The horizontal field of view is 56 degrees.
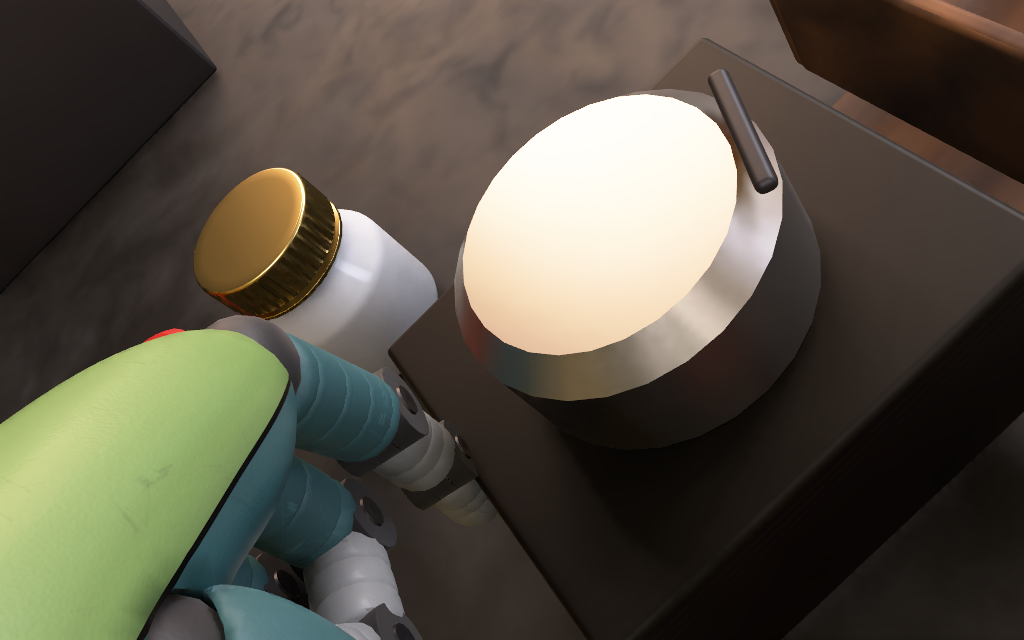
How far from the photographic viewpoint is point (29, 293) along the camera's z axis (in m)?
0.51

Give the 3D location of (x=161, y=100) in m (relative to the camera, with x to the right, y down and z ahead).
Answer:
(-0.188, -0.117, 0.510)

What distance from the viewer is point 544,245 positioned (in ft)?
0.59

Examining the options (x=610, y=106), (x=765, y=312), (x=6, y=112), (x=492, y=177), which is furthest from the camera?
(x=6, y=112)

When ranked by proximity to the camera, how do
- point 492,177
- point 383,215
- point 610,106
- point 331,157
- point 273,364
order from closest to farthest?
point 273,364 < point 610,106 < point 492,177 < point 383,215 < point 331,157

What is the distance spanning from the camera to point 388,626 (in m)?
0.16

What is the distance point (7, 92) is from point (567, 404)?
0.42 metres

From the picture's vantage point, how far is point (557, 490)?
19.1 centimetres

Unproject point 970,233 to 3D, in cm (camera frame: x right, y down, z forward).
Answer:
(8.2, -1.6, 17.2)

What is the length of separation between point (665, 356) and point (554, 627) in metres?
0.13

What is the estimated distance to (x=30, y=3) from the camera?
45.4 cm

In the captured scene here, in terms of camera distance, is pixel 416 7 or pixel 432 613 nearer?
pixel 432 613

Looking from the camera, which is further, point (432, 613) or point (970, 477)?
point (432, 613)

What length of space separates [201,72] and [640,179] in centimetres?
40.3

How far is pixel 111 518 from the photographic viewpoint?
0.09 meters

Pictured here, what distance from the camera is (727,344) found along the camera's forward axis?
0.16 m

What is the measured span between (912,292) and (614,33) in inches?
8.65

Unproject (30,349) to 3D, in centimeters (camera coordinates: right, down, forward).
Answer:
(-24.3, 1.5, 48.1)

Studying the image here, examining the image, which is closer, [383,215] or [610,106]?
[610,106]

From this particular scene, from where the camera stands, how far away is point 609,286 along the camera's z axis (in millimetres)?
166

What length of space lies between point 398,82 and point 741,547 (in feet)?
1.00

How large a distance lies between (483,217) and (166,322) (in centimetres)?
28.2

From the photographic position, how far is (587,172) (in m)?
0.18
